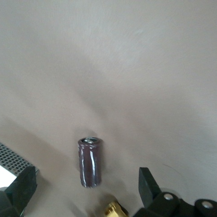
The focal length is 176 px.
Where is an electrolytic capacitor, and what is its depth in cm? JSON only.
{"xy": [89, 162], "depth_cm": 22.9}
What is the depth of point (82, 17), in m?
0.22
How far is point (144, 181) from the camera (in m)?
0.13
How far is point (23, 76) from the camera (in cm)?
25.4
